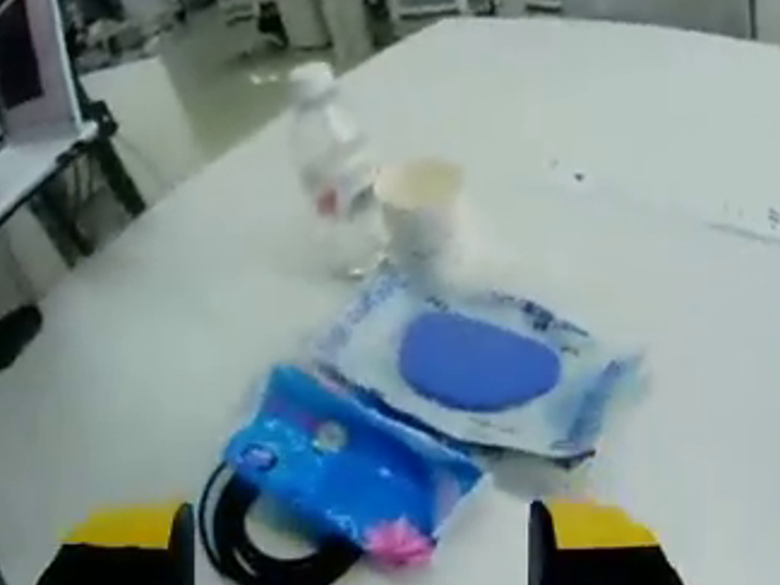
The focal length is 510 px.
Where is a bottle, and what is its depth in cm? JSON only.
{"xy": [330, 147], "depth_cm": 35.5}
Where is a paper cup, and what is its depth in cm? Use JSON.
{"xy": [414, 190], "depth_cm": 36.2}
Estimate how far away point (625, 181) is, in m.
0.429
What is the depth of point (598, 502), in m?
0.231
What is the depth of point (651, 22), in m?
0.872
